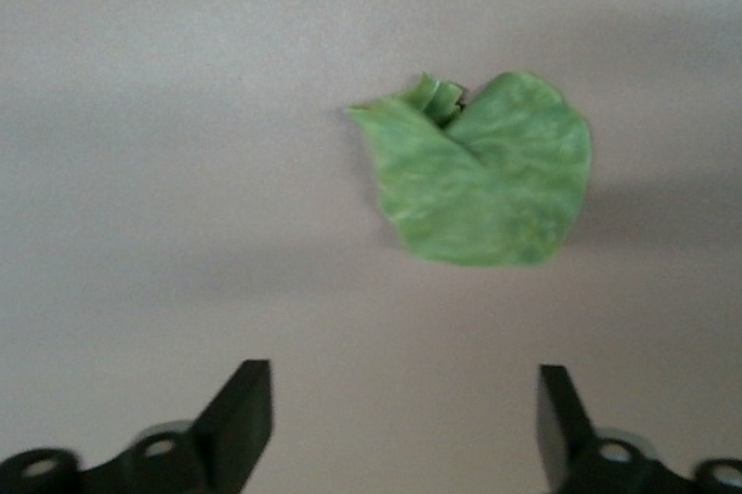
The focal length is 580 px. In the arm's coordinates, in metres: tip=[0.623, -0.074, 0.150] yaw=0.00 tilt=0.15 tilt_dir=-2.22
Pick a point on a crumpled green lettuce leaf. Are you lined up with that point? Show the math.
Crumpled green lettuce leaf: at (480, 174)
Going straight down, the gripper lands at: (447, 243)
Offset right in the picture ≈ 0.018 m
Offset up in the picture ≈ 0.040 m
Picture right, in the arm's axes = (cos(yaw), sin(yaw)) = (cos(0.00), sin(0.00)) = (1.000, 0.000)
Picture up, in the arm's axes = (-sin(yaw), cos(yaw)) = (0.000, 1.000)
Move = offset right × picture right + offset up × picture up = 0.018 × (1.000, 0.000) + 0.040 × (0.000, 1.000) = (0.018, 0.040) m
Target = tip + move = (0.623, -0.074) + (0.018, 0.040) = (0.641, -0.034) m
Distance to move = √(0.018² + 0.040²) = 0.044 m
Lined up (within 0.02 m)? 0.044 ≥ 0.02, so no
